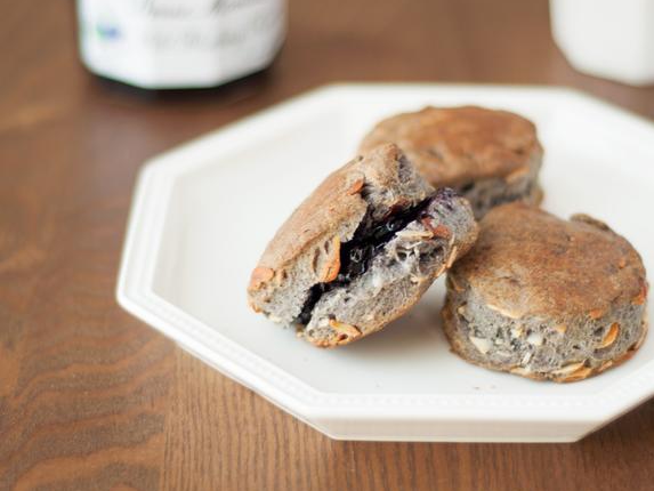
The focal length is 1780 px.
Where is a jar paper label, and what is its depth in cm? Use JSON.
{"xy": [180, 22], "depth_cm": 62.6}
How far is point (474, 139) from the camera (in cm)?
54.9
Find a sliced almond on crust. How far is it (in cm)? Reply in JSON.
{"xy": [332, 263], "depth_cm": 47.8}
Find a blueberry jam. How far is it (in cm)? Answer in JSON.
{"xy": [370, 247], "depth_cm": 48.5}
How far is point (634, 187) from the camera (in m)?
0.584
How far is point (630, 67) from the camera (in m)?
0.671
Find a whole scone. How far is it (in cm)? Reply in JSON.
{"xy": [361, 249], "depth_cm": 48.4}
